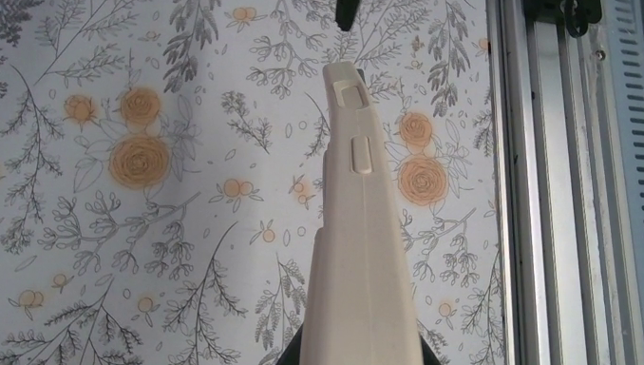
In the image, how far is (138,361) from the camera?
0.863 feet

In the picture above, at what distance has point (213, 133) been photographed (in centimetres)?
30.1

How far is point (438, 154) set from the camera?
316 millimetres

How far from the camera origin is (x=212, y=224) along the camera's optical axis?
287 mm

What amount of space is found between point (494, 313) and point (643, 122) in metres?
0.218

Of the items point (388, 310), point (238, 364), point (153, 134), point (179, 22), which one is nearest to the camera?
point (388, 310)

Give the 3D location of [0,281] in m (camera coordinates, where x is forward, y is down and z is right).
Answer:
(0.266, 0.062, -0.199)

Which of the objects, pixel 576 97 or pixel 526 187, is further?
pixel 576 97

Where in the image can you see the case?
[363, 273]

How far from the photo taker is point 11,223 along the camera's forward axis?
0.274 m

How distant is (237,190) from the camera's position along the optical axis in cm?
29.4

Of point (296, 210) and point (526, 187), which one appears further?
point (526, 187)

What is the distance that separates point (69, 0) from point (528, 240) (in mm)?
387

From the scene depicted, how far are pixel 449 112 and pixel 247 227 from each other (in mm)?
181

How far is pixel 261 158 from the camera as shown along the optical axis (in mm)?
301

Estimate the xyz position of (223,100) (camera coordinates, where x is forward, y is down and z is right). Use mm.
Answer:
(307, -60, -72)

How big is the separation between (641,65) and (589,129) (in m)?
0.091

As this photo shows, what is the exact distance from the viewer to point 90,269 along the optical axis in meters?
0.273
